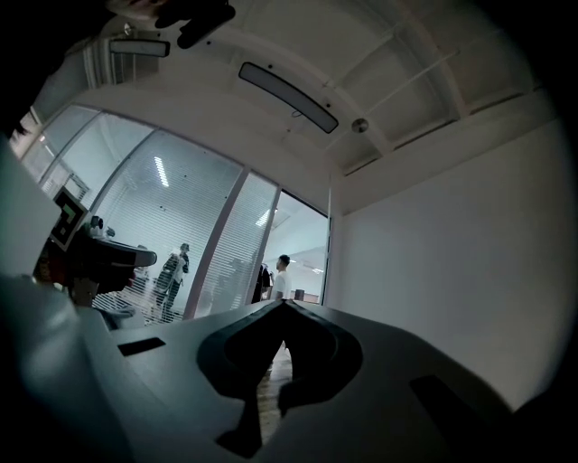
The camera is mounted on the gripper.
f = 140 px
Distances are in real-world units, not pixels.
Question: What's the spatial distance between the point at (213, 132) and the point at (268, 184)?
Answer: Close to 0.78 m.

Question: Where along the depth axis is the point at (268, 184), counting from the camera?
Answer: 1.34 m or so.

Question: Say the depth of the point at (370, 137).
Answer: About 1.48 m from the camera.

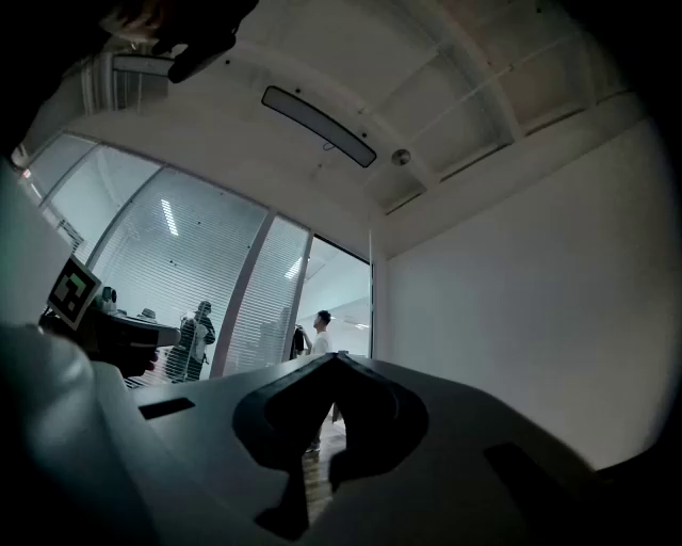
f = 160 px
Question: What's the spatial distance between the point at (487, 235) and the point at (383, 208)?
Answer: Close to 1.56 m.

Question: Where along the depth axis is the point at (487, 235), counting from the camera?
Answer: 1.08 m or so.

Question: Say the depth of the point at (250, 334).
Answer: About 0.89 m from the camera.

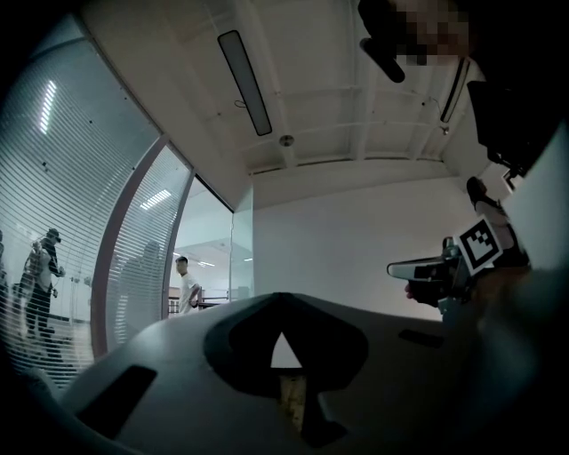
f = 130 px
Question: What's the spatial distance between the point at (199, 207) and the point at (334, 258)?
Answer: Close to 1.57 m.

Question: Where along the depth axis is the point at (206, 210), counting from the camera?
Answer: 1.31 m or so.

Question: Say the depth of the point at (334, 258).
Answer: About 1.49 m from the camera.

